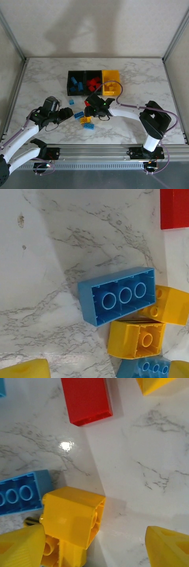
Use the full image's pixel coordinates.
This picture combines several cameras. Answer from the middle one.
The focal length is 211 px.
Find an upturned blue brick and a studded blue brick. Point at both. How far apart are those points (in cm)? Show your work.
Upturned blue brick: pixel (118, 295), depth ≈ 16.0 cm
Studded blue brick: pixel (145, 373), depth ≈ 20.7 cm
Difference across the image ≈ 8.0 cm
Depth difference = 20.7 − 16.0 = 4.7 cm
Total distance = √(difference across the image² + depth difference²) = √(8.0² + 4.7²) = 9.3 cm
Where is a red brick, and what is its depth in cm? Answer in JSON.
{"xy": [176, 204], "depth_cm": 18.7}
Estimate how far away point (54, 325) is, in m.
0.160
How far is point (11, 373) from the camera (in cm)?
7.6
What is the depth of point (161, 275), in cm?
21.7
